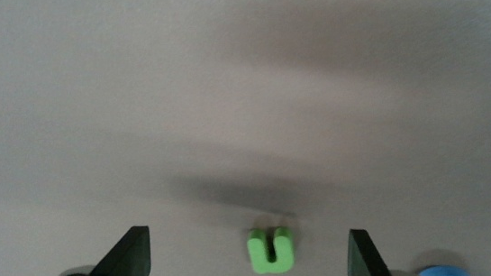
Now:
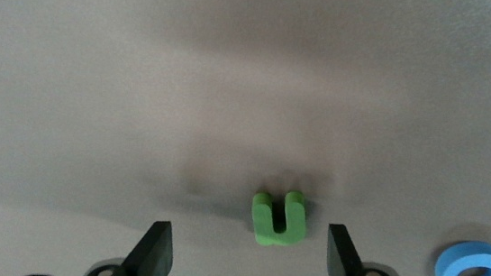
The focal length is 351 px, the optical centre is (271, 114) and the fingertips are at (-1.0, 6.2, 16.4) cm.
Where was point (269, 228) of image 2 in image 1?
[263, 259]
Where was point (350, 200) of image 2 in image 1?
[334, 220]
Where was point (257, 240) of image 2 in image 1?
[254, 269]
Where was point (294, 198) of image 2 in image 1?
[281, 233]
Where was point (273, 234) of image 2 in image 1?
[267, 263]
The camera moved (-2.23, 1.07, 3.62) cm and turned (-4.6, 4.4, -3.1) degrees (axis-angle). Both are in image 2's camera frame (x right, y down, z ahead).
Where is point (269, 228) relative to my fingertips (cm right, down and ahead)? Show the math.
Match in image 1: (263, 259)
Lens distortion: small
Corrected for the turn = (263, 259) rotated by (4.6, -4.4, 3.1) degrees = (230, 226)
Parallax in x = 230 - 269 = -39 px
Pixels from centre = 230 - 271 = -41 px
Depth = (focal length · move right - pixels from centre · move ahead) / parallax = (351 · (-2.23) - (-41) · 3.62) / (-39) = (-782.73 - (-148.42)) / (-39) = -634.31 / (-39) = 16.3 cm
Right of the camera = (x - centre x) · depth / focal length = (269 - 271) · 16.3 / 351 = -0.1 cm
Down from the camera = (y - centre y) · depth / focal length = (228 - 114) · 16.3 / 351 = 5.3 cm
From the fingertips = (right, down, depth) - fingertips = (-0.1, 5.3, 16.3) - (-1.0, 6.2, 16.4) = (0.9, -0.9, -0.1) cm
Between the fingers? yes
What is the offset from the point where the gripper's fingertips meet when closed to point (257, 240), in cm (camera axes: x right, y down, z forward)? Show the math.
Match in image 1: (254, 269)
Lens distortion: small
Corrected for the turn = (254, 269) rotated by (4.6, -4.4, 3.1) degrees = (220, 236)
Parallax in x = 220 - 257 = -37 px
Pixels from centre = 220 - 271 = -51 px
Depth = (focal length · move right - pixels from centre · move ahead) / parallax = (351 · (-2.23) - (-51) · 3.62) / (-37) = (-782.73 - (-184.62)) / (-37) = -598.11 / (-37) = 16.2 cm
Right of the camera = (x - centre x) · depth / focal length = (257 - 271) · 16.2 / 351 = -0.6 cm
Down from the camera = (y - centre y) · depth / focal length = (240 - 114) · 16.2 / 351 = 5.8 cm
From the fingertips = (right, down, depth) - fingertips = (-0.6, 5.8, 16.2) - (-1.0, 6.2, 16.4) = (0.4, -0.4, -0.2) cm
Between the fingers? yes
